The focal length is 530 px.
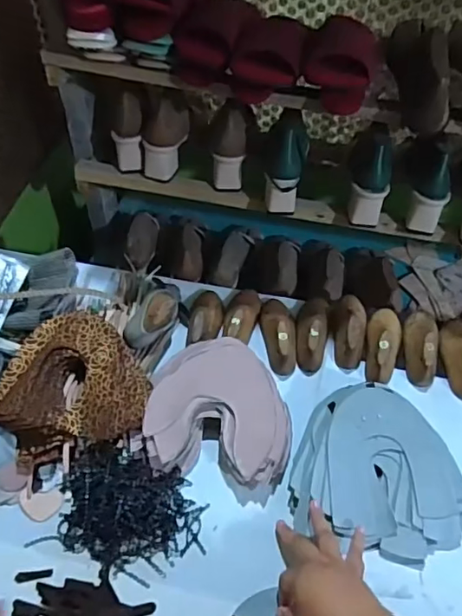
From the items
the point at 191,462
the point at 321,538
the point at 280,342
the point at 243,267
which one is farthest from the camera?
the point at 243,267

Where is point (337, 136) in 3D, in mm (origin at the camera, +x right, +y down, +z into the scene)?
(227, -366, 1135)

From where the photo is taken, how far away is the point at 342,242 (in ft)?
3.910

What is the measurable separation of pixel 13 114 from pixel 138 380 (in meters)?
0.623

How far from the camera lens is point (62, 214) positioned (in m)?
1.366

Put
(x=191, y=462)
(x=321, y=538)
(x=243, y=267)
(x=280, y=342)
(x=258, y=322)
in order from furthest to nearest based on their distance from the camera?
(x=243, y=267) > (x=258, y=322) > (x=280, y=342) > (x=191, y=462) > (x=321, y=538)

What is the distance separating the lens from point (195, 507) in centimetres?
66.1

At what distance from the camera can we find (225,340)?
761 millimetres

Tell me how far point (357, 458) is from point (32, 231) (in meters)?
0.905

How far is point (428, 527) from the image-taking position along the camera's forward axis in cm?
64.1

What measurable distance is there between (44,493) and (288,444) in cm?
31.4

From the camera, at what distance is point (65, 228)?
4.540 feet

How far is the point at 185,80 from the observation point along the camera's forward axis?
740 millimetres

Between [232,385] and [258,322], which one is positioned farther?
[258,322]

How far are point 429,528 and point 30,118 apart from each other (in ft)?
3.306

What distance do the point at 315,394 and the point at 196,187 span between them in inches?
16.28

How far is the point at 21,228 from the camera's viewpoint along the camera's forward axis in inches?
46.72

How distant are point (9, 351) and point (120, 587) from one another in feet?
1.071

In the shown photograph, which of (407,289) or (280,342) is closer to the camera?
(280,342)

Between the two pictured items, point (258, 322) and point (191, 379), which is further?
point (258, 322)

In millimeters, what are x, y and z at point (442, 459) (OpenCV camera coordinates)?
(271, 194, 678)

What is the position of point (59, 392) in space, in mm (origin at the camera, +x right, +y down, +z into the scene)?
(-222, 110, 689)

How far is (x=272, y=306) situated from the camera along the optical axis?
2.829 feet
